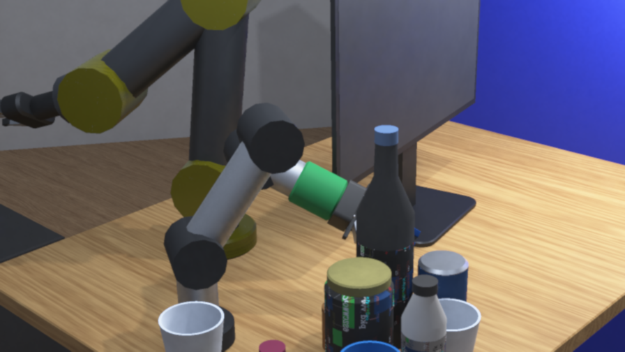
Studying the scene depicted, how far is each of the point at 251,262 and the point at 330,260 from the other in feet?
0.42

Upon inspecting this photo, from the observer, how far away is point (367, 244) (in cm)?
119.2

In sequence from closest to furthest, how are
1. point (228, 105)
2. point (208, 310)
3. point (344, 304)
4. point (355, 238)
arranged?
point (344, 304) → point (208, 310) → point (355, 238) → point (228, 105)

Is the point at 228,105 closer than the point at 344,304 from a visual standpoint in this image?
No

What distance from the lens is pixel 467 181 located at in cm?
178.5

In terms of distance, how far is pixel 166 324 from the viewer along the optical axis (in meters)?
1.16

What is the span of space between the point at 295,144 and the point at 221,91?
0.934 ft

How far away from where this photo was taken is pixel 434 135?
203.1 cm

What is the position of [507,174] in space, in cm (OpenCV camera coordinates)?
(38.1, -0.3, 181.4)

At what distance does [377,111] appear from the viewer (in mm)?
1444

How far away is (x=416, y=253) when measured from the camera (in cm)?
150.8

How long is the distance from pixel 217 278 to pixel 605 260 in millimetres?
644

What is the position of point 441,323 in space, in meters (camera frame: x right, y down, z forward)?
(0.151, 0.171, 1.084)

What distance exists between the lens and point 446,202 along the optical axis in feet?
5.48

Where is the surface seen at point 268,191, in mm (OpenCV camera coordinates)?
(-84, 30, 1756)

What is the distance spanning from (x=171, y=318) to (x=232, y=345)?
12.8 centimetres

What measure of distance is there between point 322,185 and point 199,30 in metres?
0.30

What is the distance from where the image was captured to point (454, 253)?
1238mm

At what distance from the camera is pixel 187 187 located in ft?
4.79

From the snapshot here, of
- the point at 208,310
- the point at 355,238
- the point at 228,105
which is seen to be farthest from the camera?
the point at 228,105

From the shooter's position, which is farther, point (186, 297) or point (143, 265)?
point (143, 265)

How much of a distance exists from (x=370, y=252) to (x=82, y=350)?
426 mm

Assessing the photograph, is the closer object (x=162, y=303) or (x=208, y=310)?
(x=208, y=310)
